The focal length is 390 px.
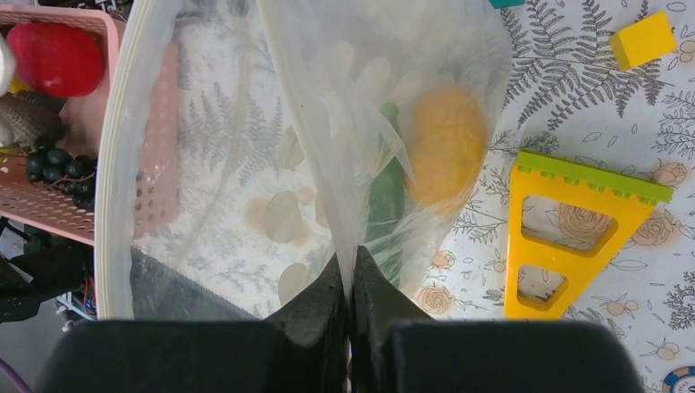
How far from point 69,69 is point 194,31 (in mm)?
137

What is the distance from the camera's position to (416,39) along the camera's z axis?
293 millimetres

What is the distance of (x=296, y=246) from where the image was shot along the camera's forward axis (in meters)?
0.388

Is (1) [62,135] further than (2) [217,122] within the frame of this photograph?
Yes

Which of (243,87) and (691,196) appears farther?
(243,87)

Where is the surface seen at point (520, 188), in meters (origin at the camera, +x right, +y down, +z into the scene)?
(0.129, -0.006, 0.285)

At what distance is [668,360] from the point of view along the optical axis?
0.930ft

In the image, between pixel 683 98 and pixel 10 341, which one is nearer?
pixel 683 98

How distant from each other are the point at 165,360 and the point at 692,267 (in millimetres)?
355

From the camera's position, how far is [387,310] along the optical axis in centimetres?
8.4

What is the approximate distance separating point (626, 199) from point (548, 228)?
0.185ft

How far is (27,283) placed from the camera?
1.384 ft

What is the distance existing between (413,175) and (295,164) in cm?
13.9

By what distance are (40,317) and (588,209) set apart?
71.5 cm

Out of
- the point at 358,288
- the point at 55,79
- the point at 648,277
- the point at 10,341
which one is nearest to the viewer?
the point at 358,288

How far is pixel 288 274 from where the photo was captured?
39.8 cm

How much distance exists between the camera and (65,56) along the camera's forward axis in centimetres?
39.4

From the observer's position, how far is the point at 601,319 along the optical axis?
0.296 metres

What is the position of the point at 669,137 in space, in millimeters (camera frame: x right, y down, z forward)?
(222, -40, 260)

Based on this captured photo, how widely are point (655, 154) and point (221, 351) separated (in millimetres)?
327

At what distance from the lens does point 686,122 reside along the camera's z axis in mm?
255

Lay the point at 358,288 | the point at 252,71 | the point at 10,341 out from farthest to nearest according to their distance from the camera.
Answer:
the point at 10,341
the point at 252,71
the point at 358,288

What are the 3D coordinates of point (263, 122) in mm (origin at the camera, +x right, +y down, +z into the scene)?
(-80, -71, 376)
